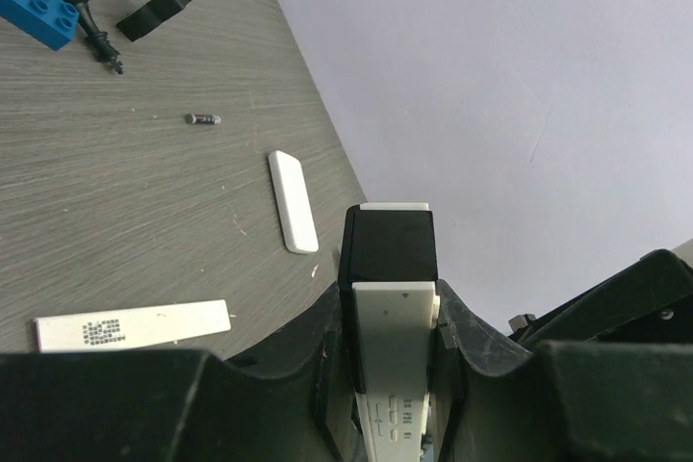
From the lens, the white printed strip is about 29.9 cm away.
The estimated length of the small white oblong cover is 13.8 cm.
